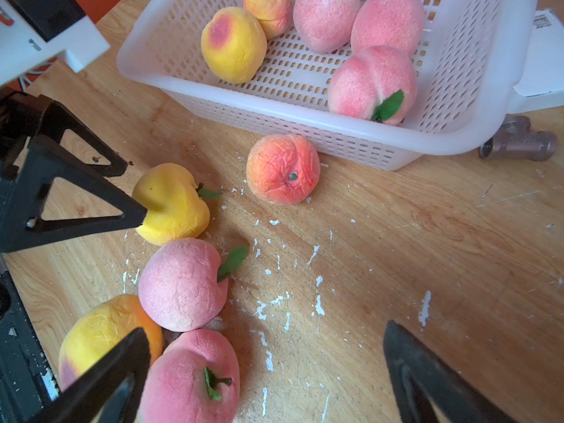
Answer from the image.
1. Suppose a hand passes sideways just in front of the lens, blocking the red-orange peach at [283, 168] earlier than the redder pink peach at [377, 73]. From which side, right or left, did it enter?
left
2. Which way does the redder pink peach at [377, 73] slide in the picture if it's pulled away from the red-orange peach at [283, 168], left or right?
right
